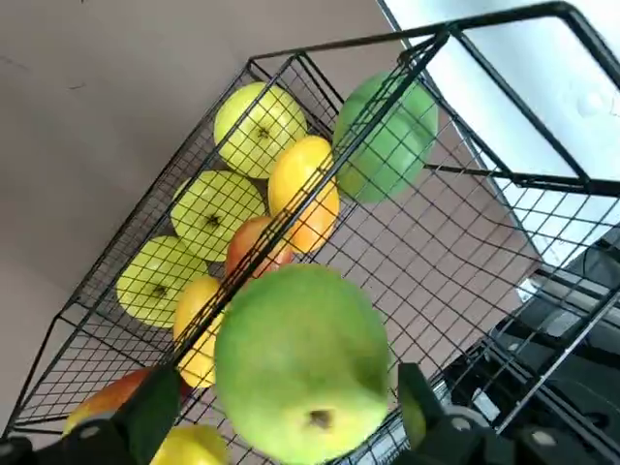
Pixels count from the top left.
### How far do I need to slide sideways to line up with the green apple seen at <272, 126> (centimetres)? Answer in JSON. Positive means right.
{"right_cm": -3.5}

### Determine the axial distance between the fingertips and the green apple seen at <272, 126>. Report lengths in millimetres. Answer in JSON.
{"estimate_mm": 272}

